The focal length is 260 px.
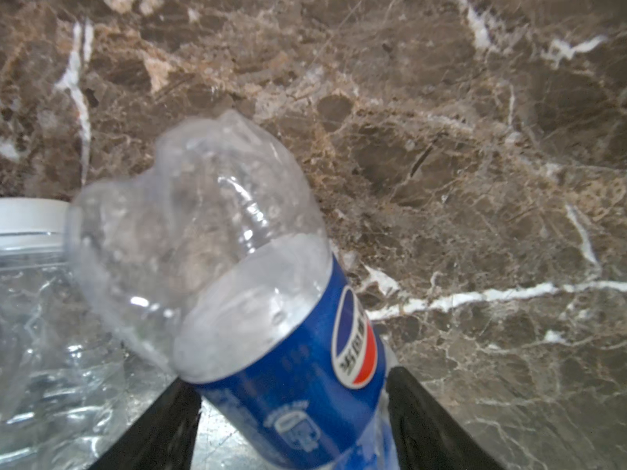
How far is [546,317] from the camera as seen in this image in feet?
0.486

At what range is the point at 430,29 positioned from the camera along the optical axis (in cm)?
13.0

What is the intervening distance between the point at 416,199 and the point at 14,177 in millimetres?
196

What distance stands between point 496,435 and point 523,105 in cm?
16.2

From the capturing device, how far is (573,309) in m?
0.149

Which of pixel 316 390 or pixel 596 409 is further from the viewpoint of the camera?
pixel 596 409

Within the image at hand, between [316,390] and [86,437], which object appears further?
[86,437]

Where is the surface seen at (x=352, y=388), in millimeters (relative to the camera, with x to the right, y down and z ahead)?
(11, 43, 80)

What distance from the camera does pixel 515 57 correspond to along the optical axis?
0.444ft

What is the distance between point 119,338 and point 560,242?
22.8 cm

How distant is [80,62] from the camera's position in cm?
11.4

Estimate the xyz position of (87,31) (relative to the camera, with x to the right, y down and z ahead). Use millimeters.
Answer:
(-105, -88, 113)

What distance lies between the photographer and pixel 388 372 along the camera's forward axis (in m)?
0.092

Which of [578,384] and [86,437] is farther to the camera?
[578,384]

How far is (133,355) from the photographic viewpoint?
0.417ft

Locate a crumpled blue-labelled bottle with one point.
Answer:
(251, 293)

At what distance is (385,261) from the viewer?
0.137 meters

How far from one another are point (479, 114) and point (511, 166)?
29 mm
